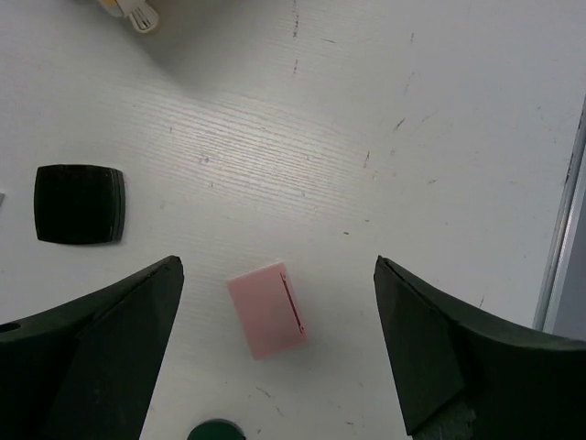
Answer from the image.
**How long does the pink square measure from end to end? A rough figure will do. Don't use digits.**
Seven centimetres.

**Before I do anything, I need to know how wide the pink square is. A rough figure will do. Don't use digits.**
Five centimetres.

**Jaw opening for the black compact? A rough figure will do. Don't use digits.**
Seven centimetres.

